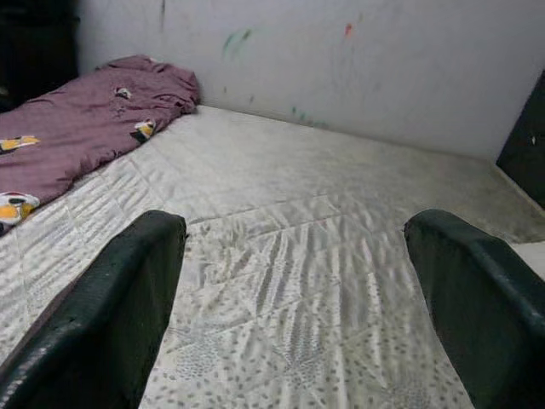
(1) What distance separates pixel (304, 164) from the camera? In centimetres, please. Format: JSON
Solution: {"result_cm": 109.1}
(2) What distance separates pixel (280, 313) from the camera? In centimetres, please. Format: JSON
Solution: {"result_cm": 56.2}
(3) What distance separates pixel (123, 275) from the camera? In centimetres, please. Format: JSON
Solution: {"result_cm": 6.4}
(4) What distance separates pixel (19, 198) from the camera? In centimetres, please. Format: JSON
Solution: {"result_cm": 69.5}
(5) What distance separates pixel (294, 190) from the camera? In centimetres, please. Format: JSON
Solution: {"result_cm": 93.4}
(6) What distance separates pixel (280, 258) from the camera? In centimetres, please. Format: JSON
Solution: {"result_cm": 68.2}
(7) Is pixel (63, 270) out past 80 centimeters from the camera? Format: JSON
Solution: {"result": false}
